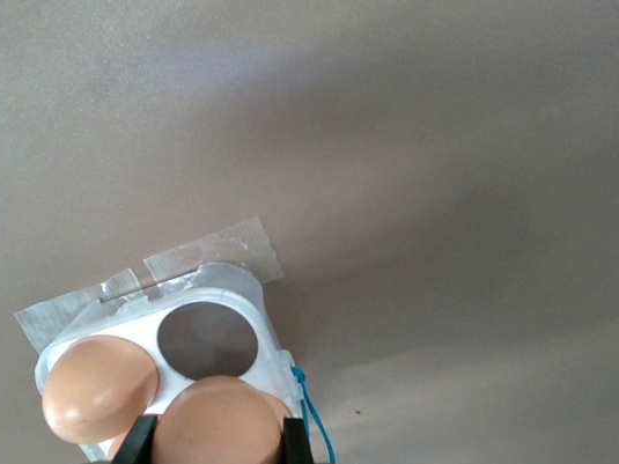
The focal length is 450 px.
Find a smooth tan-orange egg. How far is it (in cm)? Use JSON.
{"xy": [216, 454], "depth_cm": 12.5}
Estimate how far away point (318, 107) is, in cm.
17.7
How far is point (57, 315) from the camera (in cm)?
22.3
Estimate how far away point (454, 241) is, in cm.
19.6
